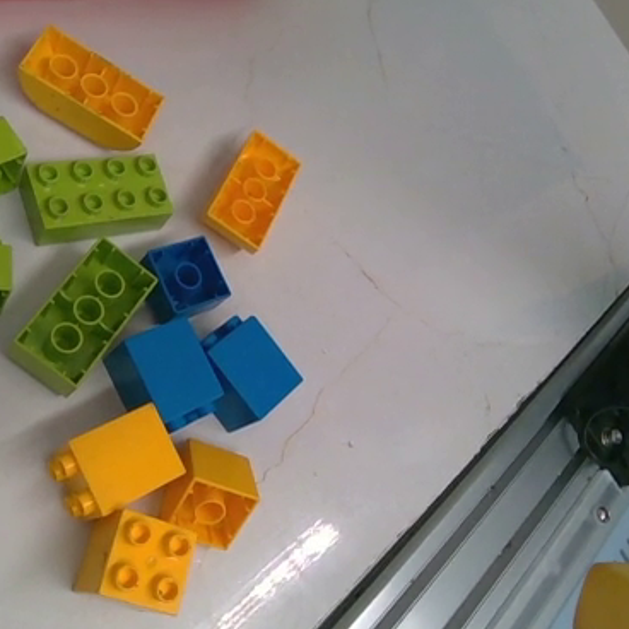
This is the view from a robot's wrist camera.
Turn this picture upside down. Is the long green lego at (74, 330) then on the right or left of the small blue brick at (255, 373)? right
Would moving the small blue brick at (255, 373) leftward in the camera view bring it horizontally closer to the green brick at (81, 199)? yes
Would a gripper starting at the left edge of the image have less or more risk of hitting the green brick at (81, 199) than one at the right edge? more
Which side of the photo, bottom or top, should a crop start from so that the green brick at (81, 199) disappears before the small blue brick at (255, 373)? top
